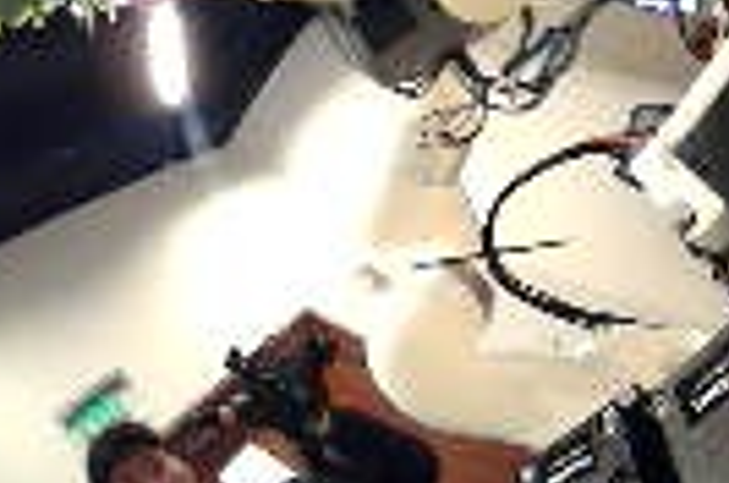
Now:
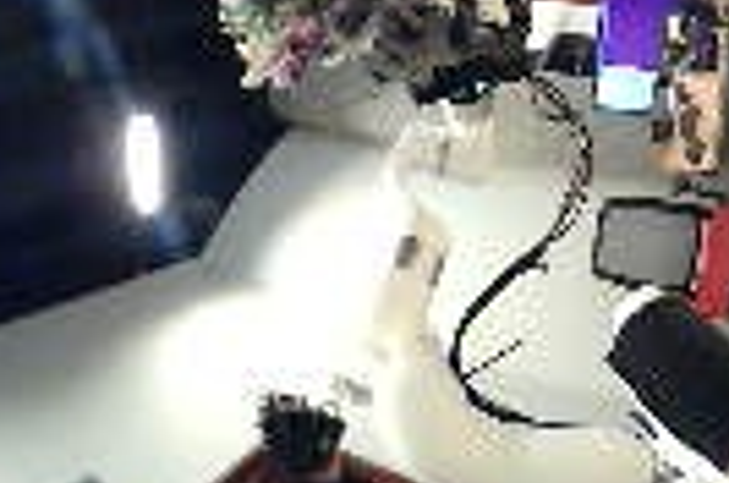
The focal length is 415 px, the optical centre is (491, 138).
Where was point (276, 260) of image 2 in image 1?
[303, 147]
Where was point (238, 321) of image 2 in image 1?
[265, 209]
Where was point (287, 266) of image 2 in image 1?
[313, 152]
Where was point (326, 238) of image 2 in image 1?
[351, 126]
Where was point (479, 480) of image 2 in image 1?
[479, 416]
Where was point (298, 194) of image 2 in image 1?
[323, 82]
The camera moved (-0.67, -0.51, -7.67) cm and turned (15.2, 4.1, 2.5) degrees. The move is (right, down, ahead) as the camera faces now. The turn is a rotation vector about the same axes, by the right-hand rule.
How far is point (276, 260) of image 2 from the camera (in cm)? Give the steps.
Match in image 1: (303, 147)
Lens distortion: too large to triangulate
Depth ≈ 220.1 cm
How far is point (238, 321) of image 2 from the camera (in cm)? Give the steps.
Match in image 1: (265, 209)
Lens distortion: too large to triangulate
Depth ≈ 181.3 cm
